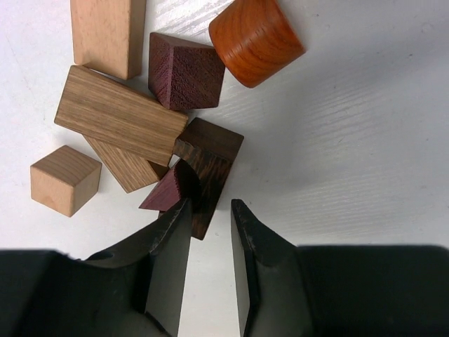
If someone at the camera is told to take the rightmost of the two, which do they pick, the dark brown block at <210, 158> or the tan bar at <116, 116>? Answer in JSON.
Answer:
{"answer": "the dark brown block"}
If a robot told to pick up whichever of the dark brown block at <210, 158> or the tan bar at <116, 116> is on the left grabbed the wrong one, which did it grab? Answer in JSON.
Answer:
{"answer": "the dark brown block"}
If the photo were rotated 90 degrees clockwise, which would be further left: the reddish wedge at <170, 191> or the tan bar at <116, 116>? Answer in JSON.
Answer:
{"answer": "the reddish wedge"}
